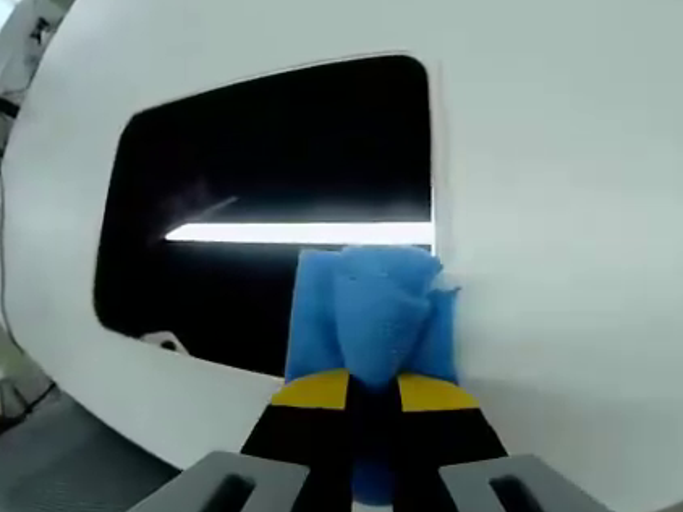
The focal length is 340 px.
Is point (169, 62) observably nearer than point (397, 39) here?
No

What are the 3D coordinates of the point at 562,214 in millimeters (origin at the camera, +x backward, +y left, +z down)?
(-121, -93, -15)

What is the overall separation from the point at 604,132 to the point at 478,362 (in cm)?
12.0

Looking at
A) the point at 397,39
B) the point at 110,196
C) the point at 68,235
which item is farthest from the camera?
the point at 68,235

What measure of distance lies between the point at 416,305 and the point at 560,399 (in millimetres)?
83

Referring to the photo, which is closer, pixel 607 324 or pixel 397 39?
pixel 607 324

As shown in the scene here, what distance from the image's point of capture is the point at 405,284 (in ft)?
0.335

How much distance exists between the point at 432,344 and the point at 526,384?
53 mm

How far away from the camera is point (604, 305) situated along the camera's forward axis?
0.111 m

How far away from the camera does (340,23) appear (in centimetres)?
16.9

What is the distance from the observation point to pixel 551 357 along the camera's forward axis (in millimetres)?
117

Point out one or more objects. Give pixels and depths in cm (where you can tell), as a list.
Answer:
- mirror (272, 196)
- blue cleaning cloth (366, 310): 10.2 cm

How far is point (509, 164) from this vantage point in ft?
0.430

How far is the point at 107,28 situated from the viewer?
0.297 m

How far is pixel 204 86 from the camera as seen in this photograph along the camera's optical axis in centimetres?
19.7

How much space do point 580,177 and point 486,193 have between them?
4.5cm

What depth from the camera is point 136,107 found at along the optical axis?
22.3cm

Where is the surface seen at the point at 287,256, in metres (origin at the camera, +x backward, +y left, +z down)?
(-0.154, 0.025, 0.001)
